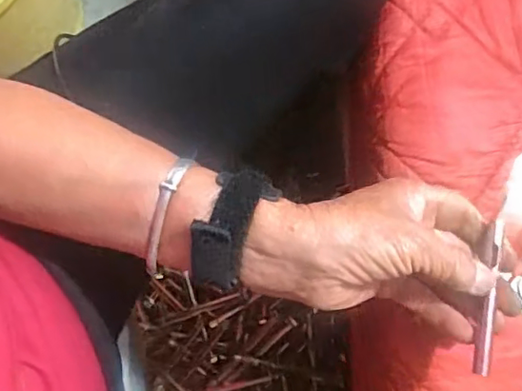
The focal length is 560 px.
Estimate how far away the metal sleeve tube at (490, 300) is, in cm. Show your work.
Edge pixels: (497, 217), (478, 376)
Actual size ≈ 9.3 cm
Size in the image = √((497 - 478)² + (376 - 217)²) = 160 px
Depth = focal length × actual size / size in the image = 560 × 9.3 / 160 = 32.5 cm
